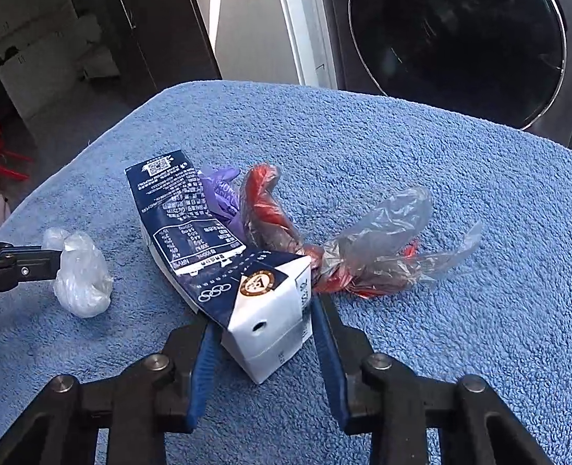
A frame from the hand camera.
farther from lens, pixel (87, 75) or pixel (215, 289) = pixel (87, 75)
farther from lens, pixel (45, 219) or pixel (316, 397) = pixel (45, 219)
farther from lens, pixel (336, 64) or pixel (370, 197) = pixel (336, 64)
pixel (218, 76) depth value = 39.8 in
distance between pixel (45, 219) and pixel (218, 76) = 36.2 in
